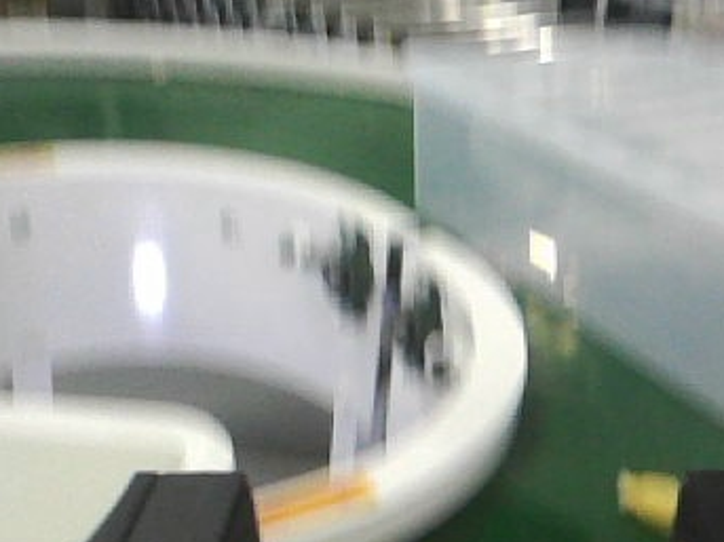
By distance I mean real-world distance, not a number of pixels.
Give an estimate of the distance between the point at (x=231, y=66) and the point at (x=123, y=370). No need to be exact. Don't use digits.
sixty-eight centimetres

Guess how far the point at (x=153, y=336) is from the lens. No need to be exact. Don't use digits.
one hundred thirteen centimetres

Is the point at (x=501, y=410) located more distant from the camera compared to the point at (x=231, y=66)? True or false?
false

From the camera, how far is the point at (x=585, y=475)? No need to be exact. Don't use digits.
sixty-seven centimetres

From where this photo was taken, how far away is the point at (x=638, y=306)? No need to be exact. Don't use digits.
eighty-four centimetres

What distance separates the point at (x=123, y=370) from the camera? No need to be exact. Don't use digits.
one hundred eleven centimetres

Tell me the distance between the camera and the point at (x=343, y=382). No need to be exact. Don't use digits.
one hundred five centimetres

